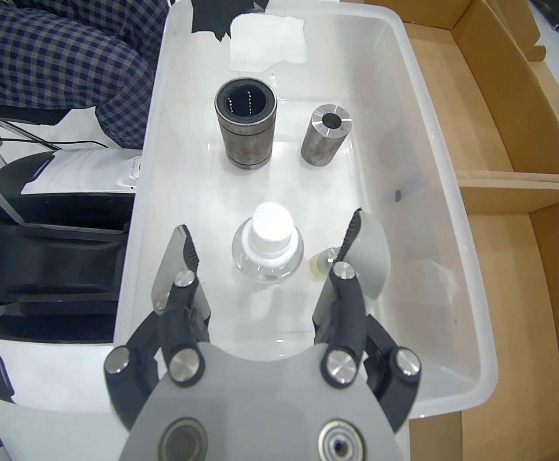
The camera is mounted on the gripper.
Q1. Estimate the distance between the camera and the silver metal cylinder @ (326, 135). Report lengths in inches. Digits only.
A1. 7.3

Q2. As seen in the photo, which lies farther from the camera: the surface at (68, 237) or the dark ringed bearing sleeve @ (245, 125)?
A2. surface at (68, 237)

Q3. Which lies at the greater depth: the surface at (291, 296) or the surface at (102, 52)?
A3. surface at (102, 52)

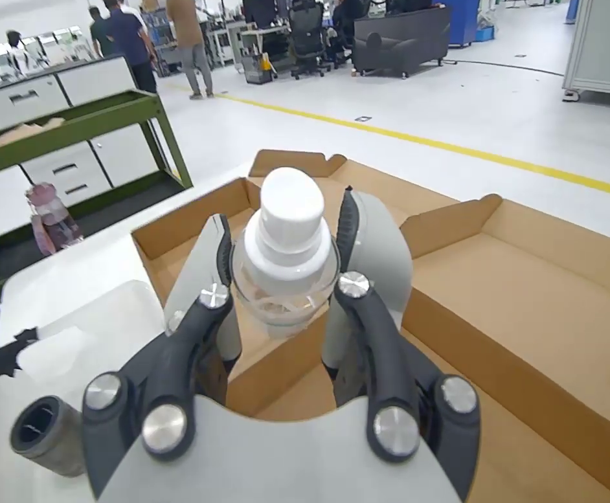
Q4. Estimate the distance between the camera and the green cart @ (39, 145). Report lengths in inches. Digits only.
A4. 25.9

Q5. As seen in the photo, which lies farther from the camera: the surface at (37, 10) or the box floor @ (538, 301)?
A5. surface at (37, 10)

Q6. Which lies at the greater depth: the surface at (299, 254) or the surface at (72, 443)?
A6. surface at (72, 443)

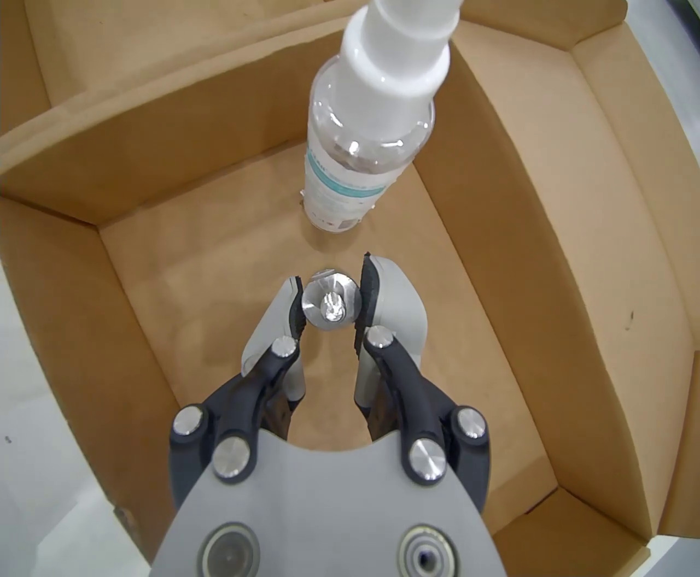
Q7. Estimate the distance between the camera and the surface at (283, 183). Report lengths in inches. Digits only.
A7. 6.7

Q8. As seen in the photo, which lies farther from the camera: the surface at (333, 247) or the white cap @ (369, 126)?
A8. surface at (333, 247)

Q9. Which lies at the greater depth: the surface at (120, 230) or the surface at (501, 90)?
A9. surface at (120, 230)

